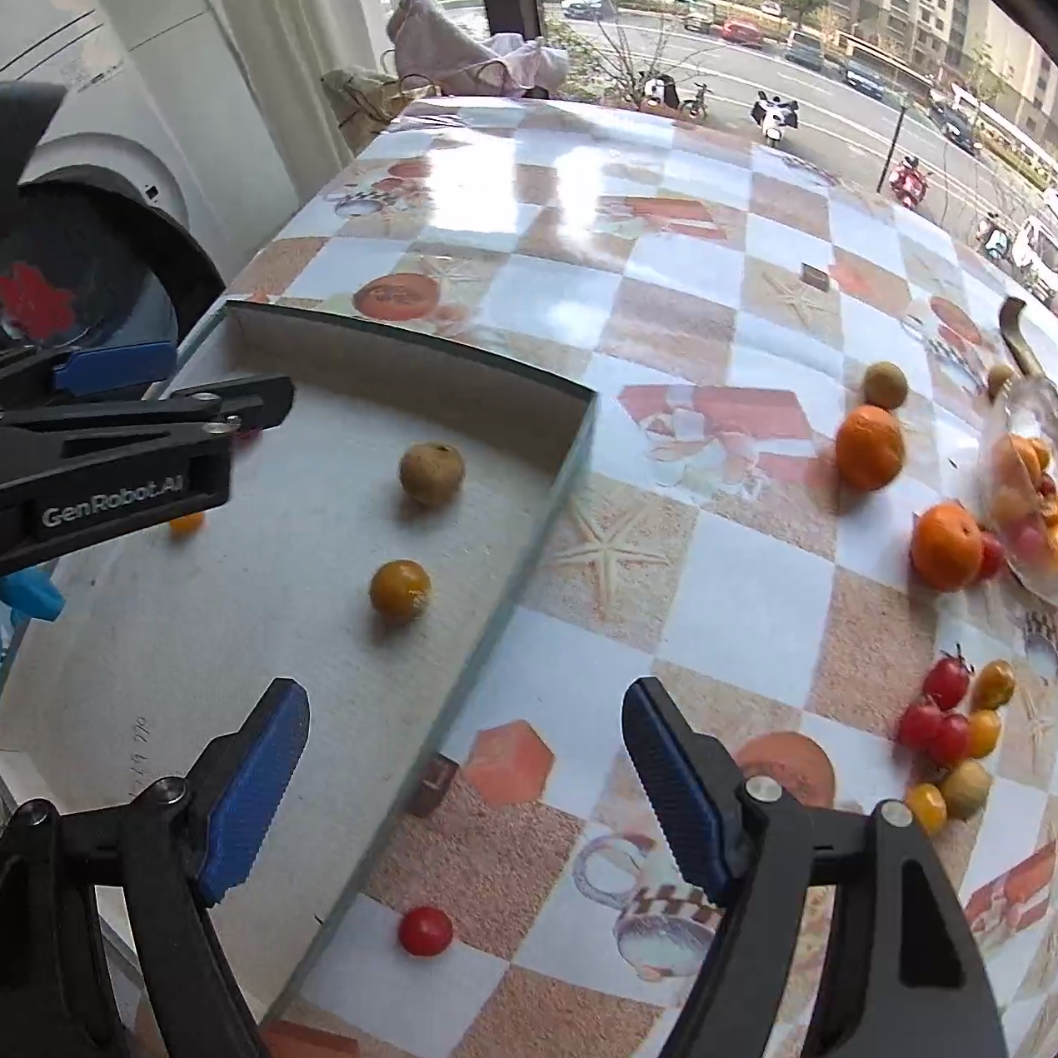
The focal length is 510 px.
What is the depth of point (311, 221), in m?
0.315
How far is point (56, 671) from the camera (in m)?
0.211
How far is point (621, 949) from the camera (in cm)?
13.8
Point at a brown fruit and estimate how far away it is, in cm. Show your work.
Location: (432, 471)
Endpoints: (399, 474), (464, 474)
Size in pixels = 464 - 399 = 65 px
True size: about 2.5 cm
Distance = focal length * true size / size in pixels = 510 * 2.5 / 65 = 19.6 cm
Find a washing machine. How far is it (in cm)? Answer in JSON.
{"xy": [112, 201], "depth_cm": 32.6}
